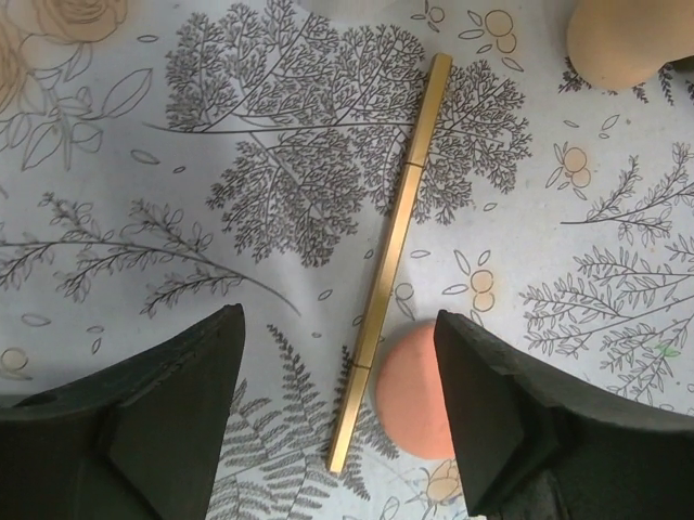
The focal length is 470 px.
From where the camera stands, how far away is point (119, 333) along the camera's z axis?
0.15m

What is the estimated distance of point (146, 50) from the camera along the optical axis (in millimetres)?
147

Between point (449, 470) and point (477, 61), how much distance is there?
0.516 feet

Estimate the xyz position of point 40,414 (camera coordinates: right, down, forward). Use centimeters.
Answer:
(-4.4, 2.2, 6.6)

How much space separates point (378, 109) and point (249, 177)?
0.05 meters

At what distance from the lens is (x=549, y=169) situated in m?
0.18

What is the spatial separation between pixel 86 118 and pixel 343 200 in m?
0.09

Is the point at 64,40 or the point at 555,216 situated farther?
the point at 555,216

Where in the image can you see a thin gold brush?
[392, 255]

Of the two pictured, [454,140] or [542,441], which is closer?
[542,441]

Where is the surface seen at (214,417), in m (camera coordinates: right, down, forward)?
(-0.034, 0.040, 0.118)

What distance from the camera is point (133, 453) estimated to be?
0.240 ft

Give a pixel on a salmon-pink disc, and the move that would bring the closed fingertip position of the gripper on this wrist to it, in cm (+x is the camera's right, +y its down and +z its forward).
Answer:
(415, 390), offset (2.8, 2.7, 2.0)

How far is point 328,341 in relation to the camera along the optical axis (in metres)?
0.17

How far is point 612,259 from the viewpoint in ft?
0.63

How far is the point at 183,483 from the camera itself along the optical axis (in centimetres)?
9.7

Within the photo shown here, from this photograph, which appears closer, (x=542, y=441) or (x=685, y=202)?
(x=542, y=441)

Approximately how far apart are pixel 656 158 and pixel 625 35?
6.1cm

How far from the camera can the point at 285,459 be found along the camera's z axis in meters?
0.17
